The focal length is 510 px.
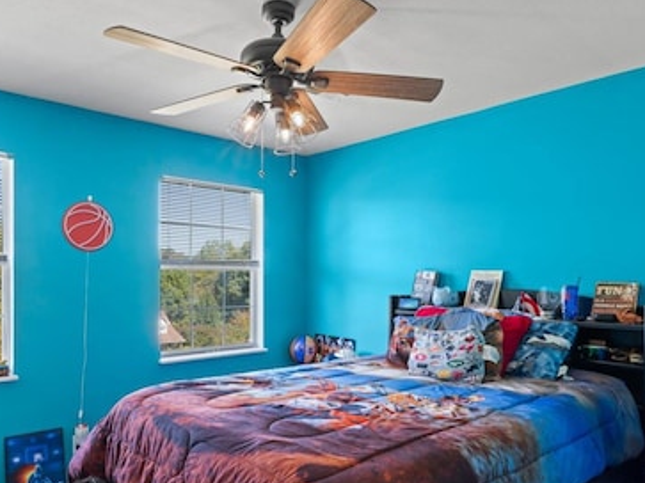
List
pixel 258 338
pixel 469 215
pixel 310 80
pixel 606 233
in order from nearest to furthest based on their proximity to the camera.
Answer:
pixel 310 80 < pixel 606 233 < pixel 469 215 < pixel 258 338

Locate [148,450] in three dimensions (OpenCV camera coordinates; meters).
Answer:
(-0.65, 0.78, 1.82)

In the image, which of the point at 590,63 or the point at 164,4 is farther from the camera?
the point at 590,63

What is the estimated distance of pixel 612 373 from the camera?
273 cm

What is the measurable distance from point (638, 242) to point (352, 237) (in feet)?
7.22

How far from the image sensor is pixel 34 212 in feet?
10.7

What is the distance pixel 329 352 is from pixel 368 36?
2.77 meters

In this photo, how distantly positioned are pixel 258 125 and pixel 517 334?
70.3 inches

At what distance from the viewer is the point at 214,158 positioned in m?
4.20

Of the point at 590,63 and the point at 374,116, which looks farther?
the point at 374,116

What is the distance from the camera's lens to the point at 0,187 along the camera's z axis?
324cm

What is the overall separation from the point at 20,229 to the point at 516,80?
3.19 m

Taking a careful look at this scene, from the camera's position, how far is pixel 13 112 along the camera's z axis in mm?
3252

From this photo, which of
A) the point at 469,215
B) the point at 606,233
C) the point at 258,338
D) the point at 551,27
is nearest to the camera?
the point at 551,27

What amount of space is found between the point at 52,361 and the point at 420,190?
290cm

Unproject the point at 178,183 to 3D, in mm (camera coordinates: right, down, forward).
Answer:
(-1136, -441, 4025)

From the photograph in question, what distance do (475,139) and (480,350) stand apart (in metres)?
1.66

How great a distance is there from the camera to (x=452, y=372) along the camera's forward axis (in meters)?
2.59

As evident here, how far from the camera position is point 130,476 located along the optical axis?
1.84 metres

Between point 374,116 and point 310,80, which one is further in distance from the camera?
point 374,116

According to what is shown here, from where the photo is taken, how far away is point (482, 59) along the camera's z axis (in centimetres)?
281

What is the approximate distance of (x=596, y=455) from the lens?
2.08m

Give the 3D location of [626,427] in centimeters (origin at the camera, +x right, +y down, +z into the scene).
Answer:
(144, 88, 234)
